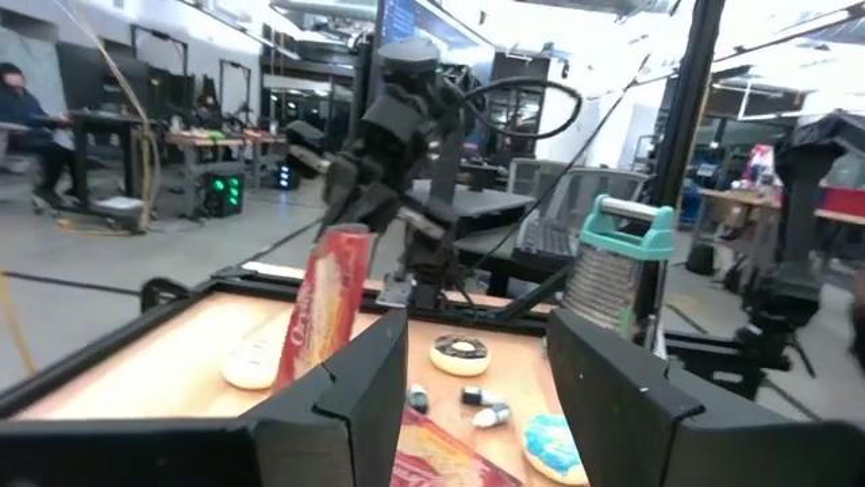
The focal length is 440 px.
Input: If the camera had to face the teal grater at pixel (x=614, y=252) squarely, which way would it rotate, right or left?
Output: Right
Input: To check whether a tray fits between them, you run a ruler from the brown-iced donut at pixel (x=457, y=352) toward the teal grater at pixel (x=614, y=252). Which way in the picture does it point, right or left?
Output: Right
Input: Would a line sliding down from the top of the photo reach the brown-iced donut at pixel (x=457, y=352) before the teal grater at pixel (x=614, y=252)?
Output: No
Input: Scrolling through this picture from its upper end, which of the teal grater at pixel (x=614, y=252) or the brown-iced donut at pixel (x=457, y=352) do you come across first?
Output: The teal grater
